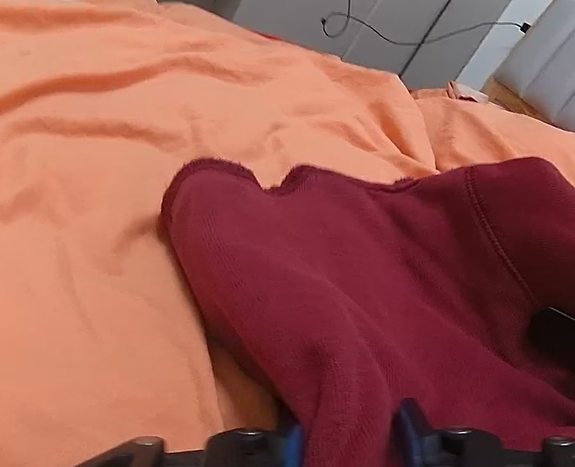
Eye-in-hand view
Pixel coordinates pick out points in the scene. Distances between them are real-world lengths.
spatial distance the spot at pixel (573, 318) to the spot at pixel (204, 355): 0.156 metres
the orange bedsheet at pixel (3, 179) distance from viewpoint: 0.197 metres
